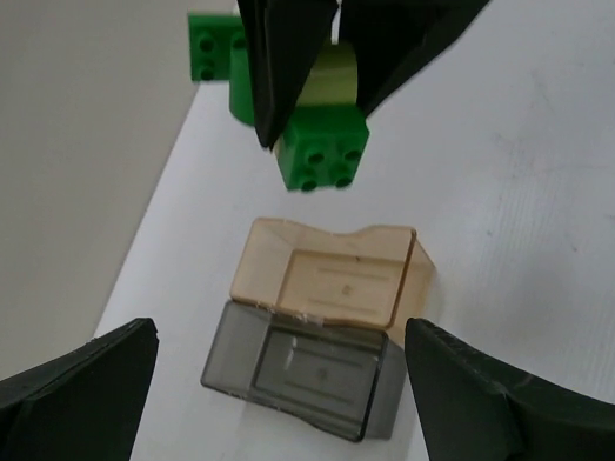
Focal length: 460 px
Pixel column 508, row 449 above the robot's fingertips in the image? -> No.
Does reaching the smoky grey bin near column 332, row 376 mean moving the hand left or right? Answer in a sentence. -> From the hand's current position, the smoky grey bin near column 332, row 376 is to the right.
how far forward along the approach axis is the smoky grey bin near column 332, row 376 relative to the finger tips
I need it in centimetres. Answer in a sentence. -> Along the tool axis, the smoky grey bin near column 332, row 376 sits beyond the tool tip by 10.7 centimetres.
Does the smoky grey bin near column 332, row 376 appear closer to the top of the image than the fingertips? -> No.
